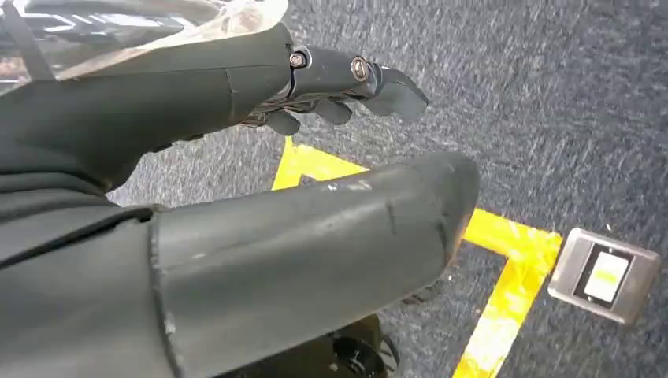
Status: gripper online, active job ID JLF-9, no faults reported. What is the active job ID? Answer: JLF-9
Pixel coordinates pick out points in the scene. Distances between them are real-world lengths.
How far off is the spot at pixel (604, 202) from the spot at pixel (496, 272)? Answer: Approximately 20.6 centimetres.
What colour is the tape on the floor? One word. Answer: Yellow
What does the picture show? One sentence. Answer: A dark robotic hand is held above a grey carpet marked with yellow tape, with a metal floor plate nearby.
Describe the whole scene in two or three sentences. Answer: A dark grey robotic hand reaches in from the left over a grey carpeted floor. Strips of yellow tape mark the carpet, and a silver metal plate with a dark and pale centre sits at the right. Some clear plastic is visible at the top left.
